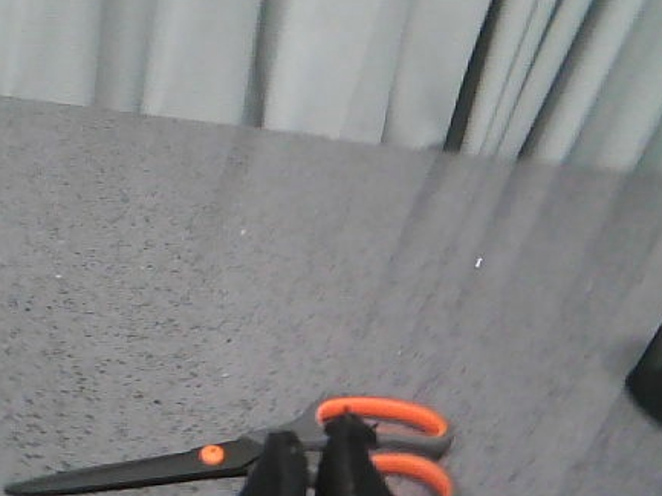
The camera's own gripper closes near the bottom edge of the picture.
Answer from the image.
The lateral move that lines the hand up with the scissors at <214, 456> is 0.04 m to the left.
The range from the camera to the scissors at <214, 456> is 0.31 m.
